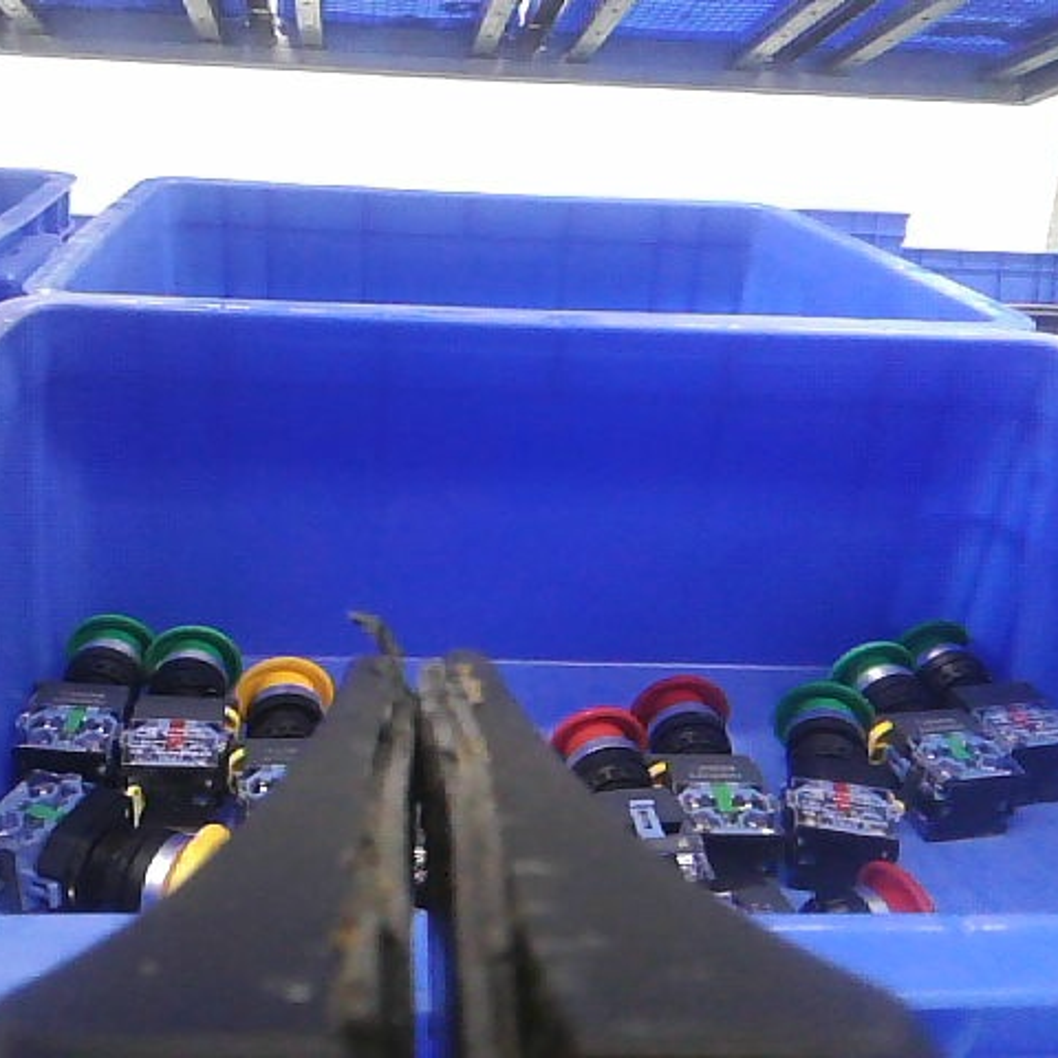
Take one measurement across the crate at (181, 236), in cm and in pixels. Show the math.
Real size ≈ 41.3 cm
Edge pixels: (80, 233), (901, 268)
Apparent size = √((901 − 80)² + (268 − 233)²) = 822 px
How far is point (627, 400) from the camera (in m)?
0.432
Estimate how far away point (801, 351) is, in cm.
42.7
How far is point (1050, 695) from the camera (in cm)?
42.9
